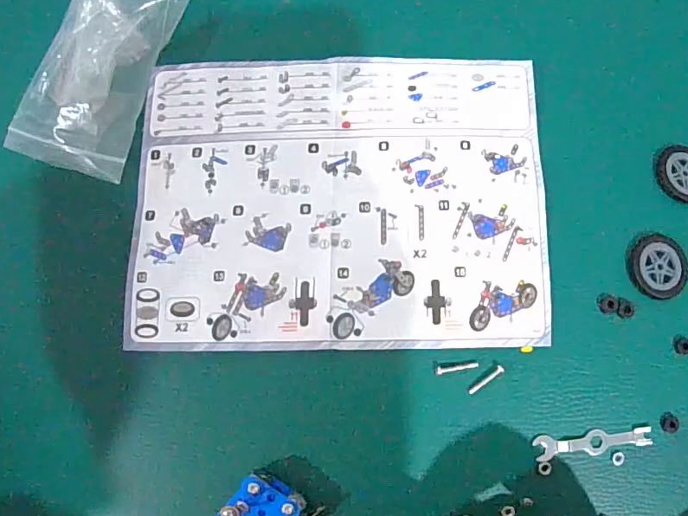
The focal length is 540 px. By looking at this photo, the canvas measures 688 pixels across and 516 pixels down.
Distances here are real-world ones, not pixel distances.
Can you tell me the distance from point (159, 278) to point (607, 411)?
0.254 m

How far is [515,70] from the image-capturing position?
0.963 ft

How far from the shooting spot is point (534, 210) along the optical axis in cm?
27.6

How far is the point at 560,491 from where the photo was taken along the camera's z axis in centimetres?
24.4

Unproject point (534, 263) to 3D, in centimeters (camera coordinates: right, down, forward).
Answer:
(10.0, 0.2, 27.0)

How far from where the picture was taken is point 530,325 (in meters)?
0.261

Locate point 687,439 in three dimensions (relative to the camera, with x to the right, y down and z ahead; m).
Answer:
(0.191, 0.100, 0.241)

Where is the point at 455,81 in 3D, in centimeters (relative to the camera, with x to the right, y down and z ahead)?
(6.2, -10.5, 29.9)

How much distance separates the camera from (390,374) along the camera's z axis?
0.264 metres

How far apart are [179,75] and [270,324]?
16.0 cm

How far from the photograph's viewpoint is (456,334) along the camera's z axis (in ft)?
0.867

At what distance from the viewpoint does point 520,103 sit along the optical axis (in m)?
0.290

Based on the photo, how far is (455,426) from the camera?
10.09 inches

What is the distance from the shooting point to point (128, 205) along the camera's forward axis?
295 millimetres
